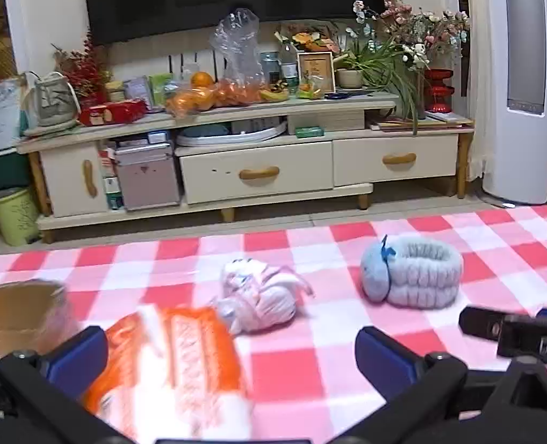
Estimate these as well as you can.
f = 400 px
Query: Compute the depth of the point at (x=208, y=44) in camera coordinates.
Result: 1.45 m
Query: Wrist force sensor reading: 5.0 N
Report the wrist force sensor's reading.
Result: 5.0 N
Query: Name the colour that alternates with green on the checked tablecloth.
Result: The tablecloth isn't checked with green; its checks are pinkish-red and white.
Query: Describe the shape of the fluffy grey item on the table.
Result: It is a rounded ring or band with an opening in the middle.
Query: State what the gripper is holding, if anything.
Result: Nothing, as far as can be seen.
